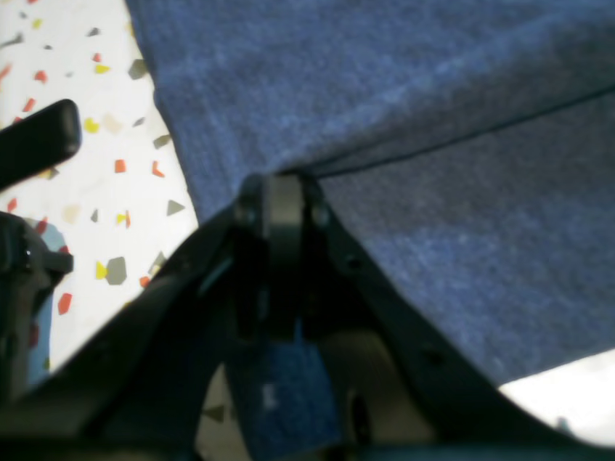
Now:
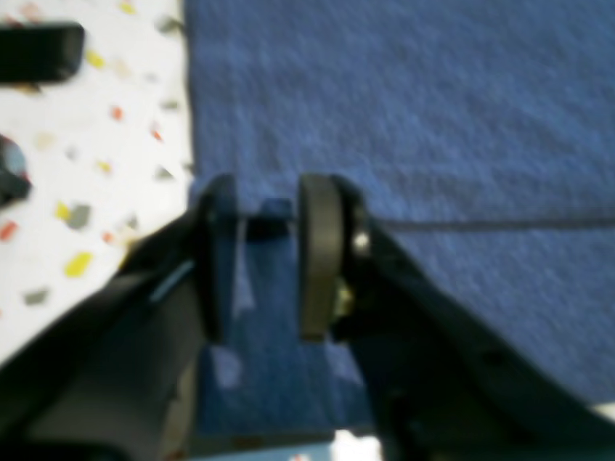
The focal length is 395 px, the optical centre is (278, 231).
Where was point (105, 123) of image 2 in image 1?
[113, 178]
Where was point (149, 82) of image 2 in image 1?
[137, 126]
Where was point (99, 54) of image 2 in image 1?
[93, 119]
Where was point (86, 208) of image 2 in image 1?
[120, 261]
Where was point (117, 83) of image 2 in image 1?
[112, 139]
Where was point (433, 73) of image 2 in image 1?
[393, 3]
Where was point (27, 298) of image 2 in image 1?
hidden
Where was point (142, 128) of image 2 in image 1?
[144, 171]
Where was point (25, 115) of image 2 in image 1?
[52, 197]
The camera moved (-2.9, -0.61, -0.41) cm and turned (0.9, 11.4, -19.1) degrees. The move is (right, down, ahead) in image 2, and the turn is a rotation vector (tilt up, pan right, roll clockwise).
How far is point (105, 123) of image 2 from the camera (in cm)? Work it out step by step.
Match in image 1: (113, 178)
Lens distortion: small
With the camera's turn undone = (113, 178) rotated by (-0.9, -11.4, 19.1) degrees = (43, 109)
Parallax in x = 43 - 105 = -62 px
Pixels from centre = 43 - 278 = -235 px
Depth = (focal length * move right - pixels from centre * move ahead) / parallax = (395 * (-2.9) - (-235) * (-0.41)) / (-62) = (-1145.5 - 96.35) / (-62) = -1241.85 / (-62) = 20.0 cm
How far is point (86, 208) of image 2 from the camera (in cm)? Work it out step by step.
Match in image 1: (120, 261)
Lens distortion: small
With the camera's turn undone = (120, 261) rotated by (-0.9, -11.4, 19.1) degrees = (18, 198)
Parallax in x = 18 - 86 = -68 px
Pixels from centre = 18 - 278 = -260 px
Depth = (focal length * move right - pixels from centre * move ahead) / parallax = (395 * (-2.9) - (-260) * (-0.41)) / (-68) = (-1145.5 - 106.6) / (-68) = -1252.1 / (-68) = 18.4 cm
